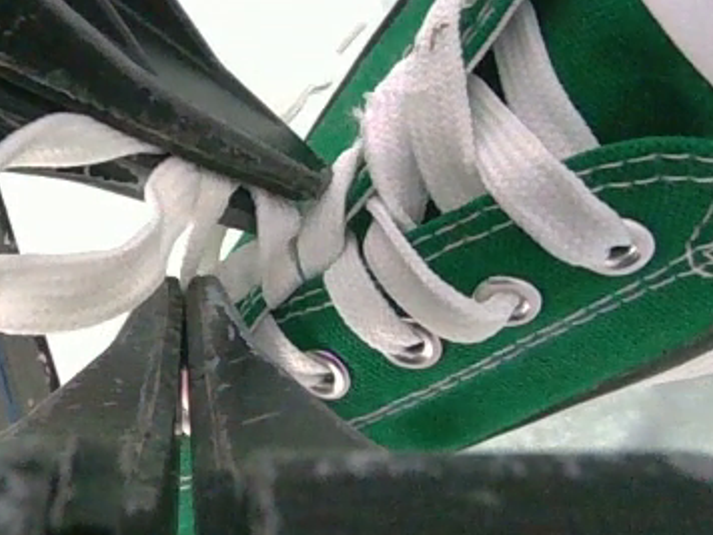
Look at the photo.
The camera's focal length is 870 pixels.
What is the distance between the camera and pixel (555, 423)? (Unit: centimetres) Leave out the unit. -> 19.9
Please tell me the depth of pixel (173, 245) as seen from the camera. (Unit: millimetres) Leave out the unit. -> 130
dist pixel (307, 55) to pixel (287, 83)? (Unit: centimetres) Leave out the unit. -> 1.1
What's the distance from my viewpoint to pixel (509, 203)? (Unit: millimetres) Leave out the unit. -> 125
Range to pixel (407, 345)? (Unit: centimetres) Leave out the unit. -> 13.9
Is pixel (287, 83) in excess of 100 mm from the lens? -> Yes.
